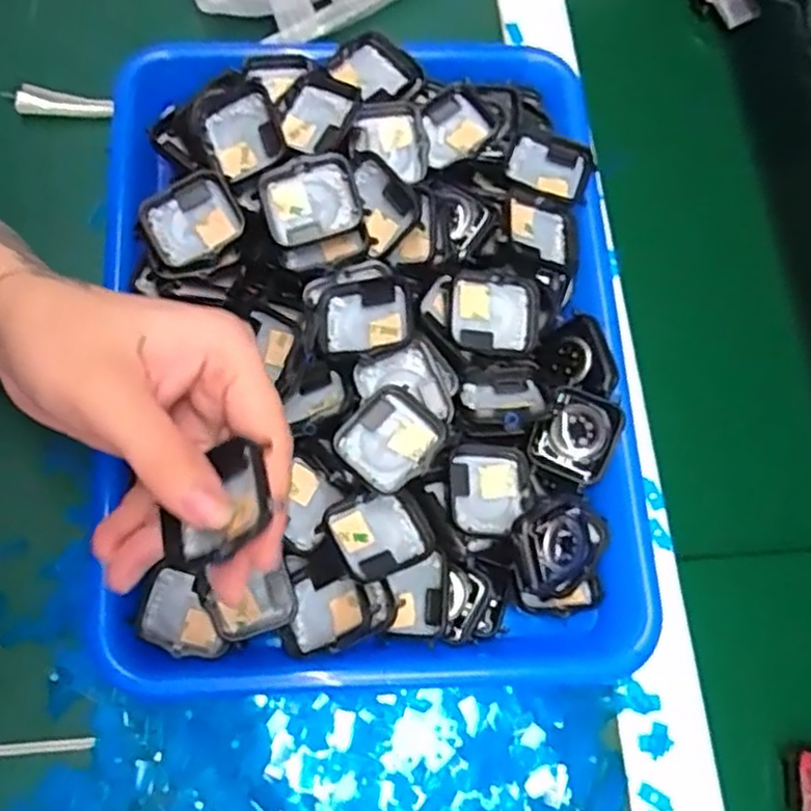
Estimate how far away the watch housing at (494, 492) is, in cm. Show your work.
Endpoints: (489, 446), (489, 538)
True size ≈ 4.2 cm
Apparent size = 538 − 446 = 92 px
Focal length ≈ 720 px
Depth = focal length × true size / apparent size = 720 × 4.2 / 92 = 32.9 cm
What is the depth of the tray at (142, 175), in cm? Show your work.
Endpoints: (418, 43), (418, 685)
True size ≈ 30.6 cm
Apparent size = 685 − 43 = 642 px
Depth = focal length × true size / apparent size = 720 × 30.6 / 642 = 34.3 cm
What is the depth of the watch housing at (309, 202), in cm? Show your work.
Endpoints: (264, 213), (354, 186)
True size ≈ 4.3 cm
Apparent size = √((354 − 264)² + (213 − 186)²) = 94 px
Depth = focal length × true size / apparent size = 720 × 4.3 / 94 = 32.9 cm
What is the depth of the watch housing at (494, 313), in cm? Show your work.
Endpoints: (449, 313), (540, 313)
True size ≈ 4.3 cm
Apparent size = 540 − 449 = 91 px
Depth = focal length × true size / apparent size = 720 × 4.3 / 91 = 34.0 cm
